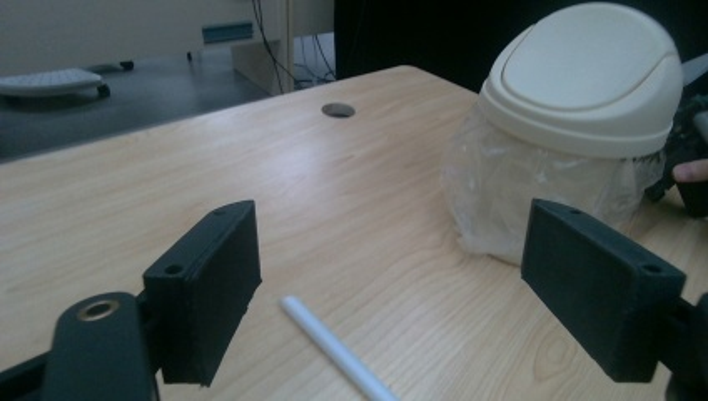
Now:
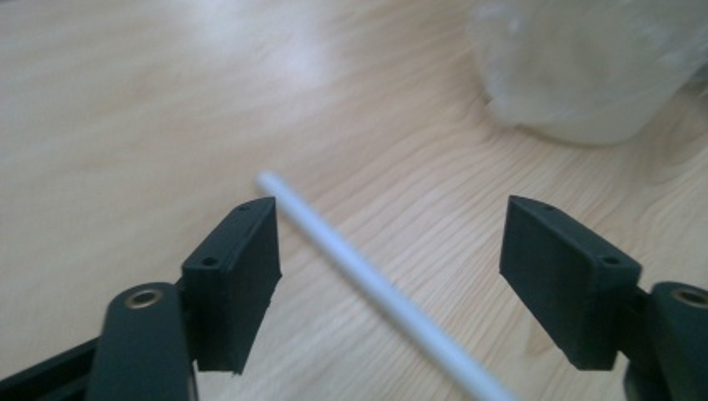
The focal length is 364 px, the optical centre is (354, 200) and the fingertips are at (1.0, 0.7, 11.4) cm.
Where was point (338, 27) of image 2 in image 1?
[341, 168]
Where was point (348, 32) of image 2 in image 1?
[349, 172]
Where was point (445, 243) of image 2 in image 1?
[428, 351]
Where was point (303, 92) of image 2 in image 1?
[316, 224]
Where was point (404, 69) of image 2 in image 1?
[394, 203]
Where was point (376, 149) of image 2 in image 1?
[373, 272]
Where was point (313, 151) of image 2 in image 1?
[324, 275]
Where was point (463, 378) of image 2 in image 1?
out of view
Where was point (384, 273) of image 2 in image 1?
[382, 378]
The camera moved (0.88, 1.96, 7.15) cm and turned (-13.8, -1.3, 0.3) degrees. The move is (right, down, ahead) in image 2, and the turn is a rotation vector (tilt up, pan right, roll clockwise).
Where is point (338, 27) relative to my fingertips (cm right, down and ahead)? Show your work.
In image 1: (341, 168)
Lens distortion: small
With the camera's turn undone = (341, 168) rotated by (13.8, 1.3, -0.3) degrees = (348, 76)
Disparity in y = 76 - 27 = 49 px
Pixels from centre = 76 - 200 = -124 px
Depth = (focal length * move down - pixels from centre * move ahead) / disparity = (364 * 1.96 - (-124) * 7.15) / 49 = (713.44 - (-886.6)) / 49 = 1600.04 / 49 = 32.7 cm
Right of the camera ~ -1.5 cm
Down from the camera ~ -15.7 cm
Offset = (right, down, depth) - fingertips = (-1.5, -15.7, 32.7) - (1.0, 0.7, 11.4) = (-2.5, -16.4, 21.3) cm
Is that point where the fingertips would close? no
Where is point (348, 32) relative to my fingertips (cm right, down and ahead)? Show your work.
In image 1: (349, 172)
Lens distortion: small
With the camera's turn undone = (349, 172) rotated by (13.8, 1.3, -0.3) degrees = (357, 80)
Disparity in y = 80 - 32 = 48 px
Pixels from centre = 80 - 200 = -120 px
Depth = (focal length * move down - pixels from centre * move ahead) / disparity = (364 * 1.96 - (-120) * 7.15) / 48 = (713.44 - (-858)) / 48 = 1571.44 / 48 = 32.7 cm
Right of the camera = (x - centre x) * depth / focal length = (348 - 354) * 32.7 / 364 = -0.5 cm
Down from the camera = (y - centre y) * depth / focal length = (32 - 200) * 32.7 / 364 = -15.1 cm
Offset = (right, down, depth) - fingertips = (-0.5, -15.1, 32.7) - (1.0, 0.7, 11.4) = (-1.5, -15.8, 21.3) cm
Is that point where the fingertips would close? no
